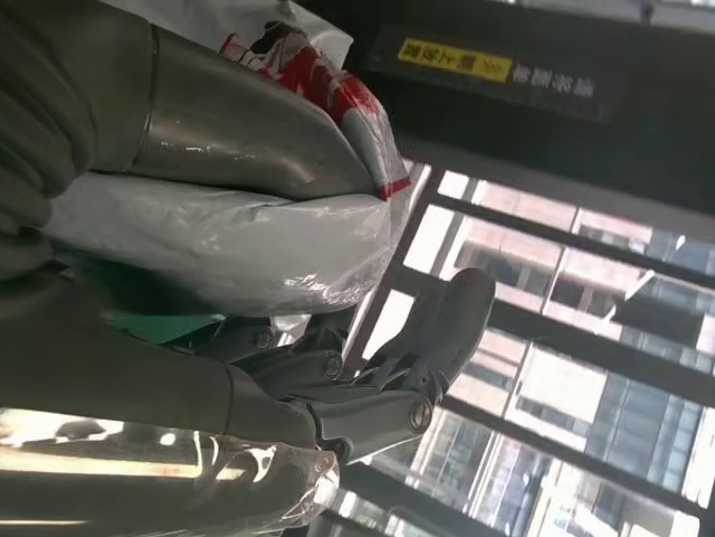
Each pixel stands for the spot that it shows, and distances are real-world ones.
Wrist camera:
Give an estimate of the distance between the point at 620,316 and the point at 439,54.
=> approximately 3.01 meters
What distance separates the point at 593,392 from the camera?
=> approximately 2.74 meters
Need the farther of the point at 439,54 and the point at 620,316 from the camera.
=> the point at 620,316
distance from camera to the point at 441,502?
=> approximately 2.69 meters
